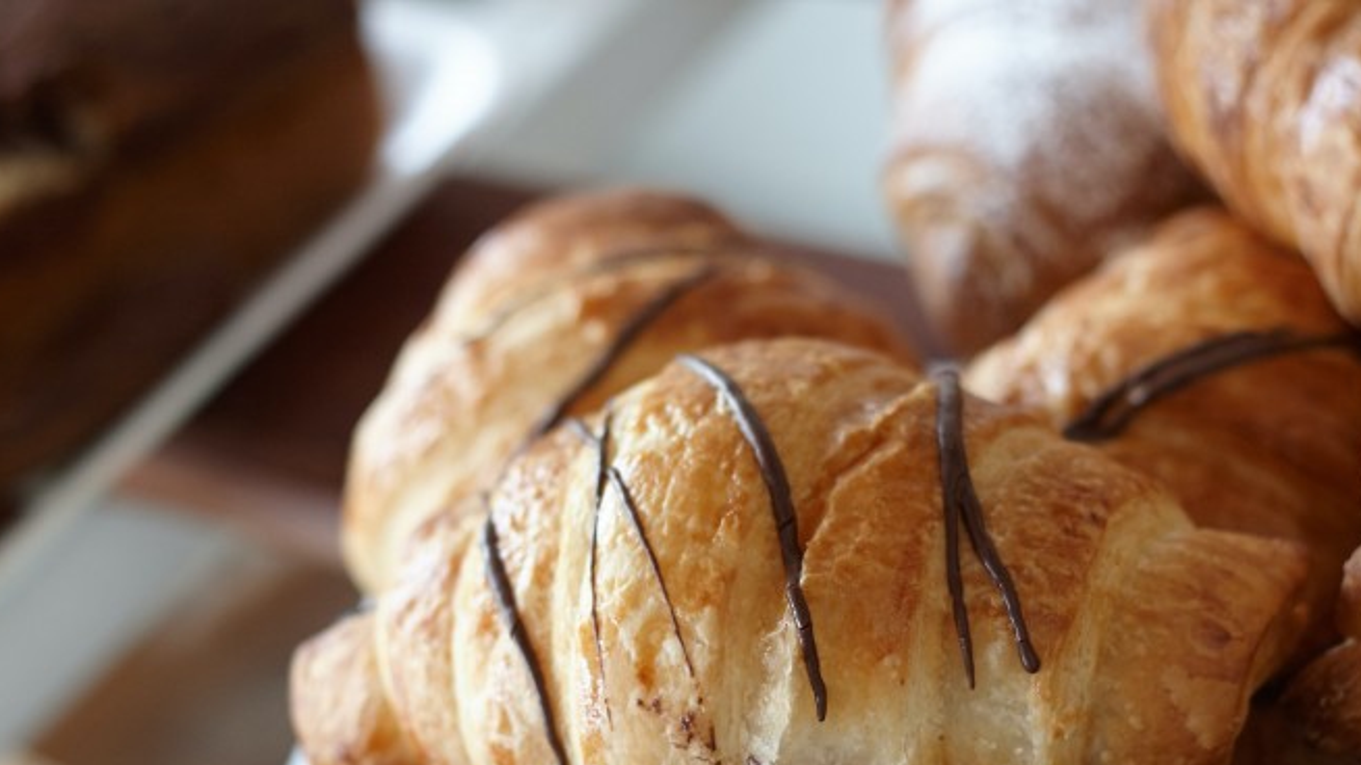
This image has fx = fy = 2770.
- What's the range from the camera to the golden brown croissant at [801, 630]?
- The golden brown croissant at [801, 630] lies at roughly 34.3 cm from the camera.
